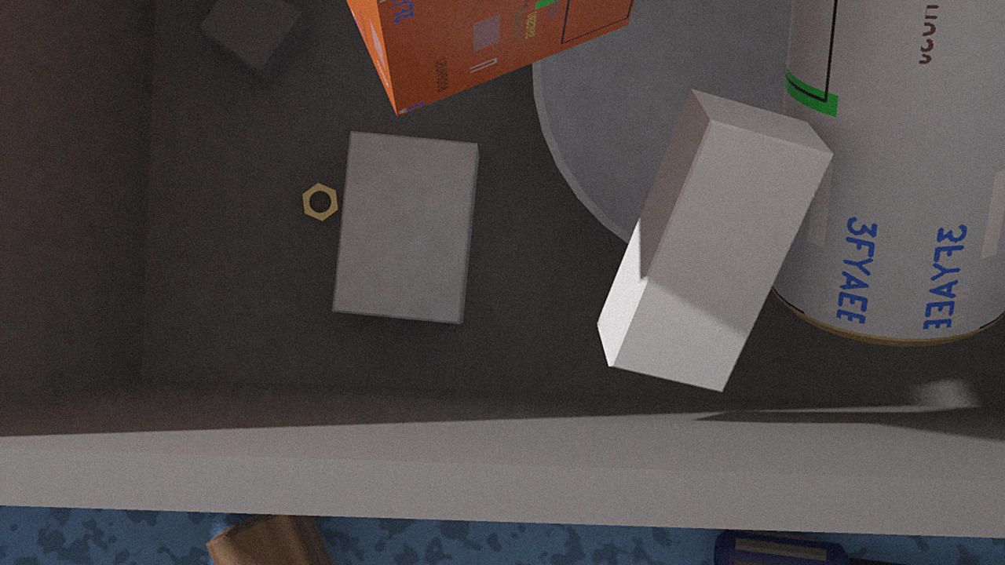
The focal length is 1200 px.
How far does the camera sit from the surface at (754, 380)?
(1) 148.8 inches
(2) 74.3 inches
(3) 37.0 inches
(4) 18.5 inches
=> 4
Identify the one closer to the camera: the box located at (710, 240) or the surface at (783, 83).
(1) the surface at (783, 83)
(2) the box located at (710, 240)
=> 2
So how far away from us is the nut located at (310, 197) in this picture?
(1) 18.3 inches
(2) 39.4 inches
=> 1
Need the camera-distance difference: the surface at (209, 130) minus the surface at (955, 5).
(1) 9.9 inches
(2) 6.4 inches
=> 2
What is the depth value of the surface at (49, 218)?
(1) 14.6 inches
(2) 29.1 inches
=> 1
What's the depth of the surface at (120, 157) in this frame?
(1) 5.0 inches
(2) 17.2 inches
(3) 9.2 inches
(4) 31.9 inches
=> 2
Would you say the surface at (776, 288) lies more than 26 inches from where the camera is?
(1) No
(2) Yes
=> 1
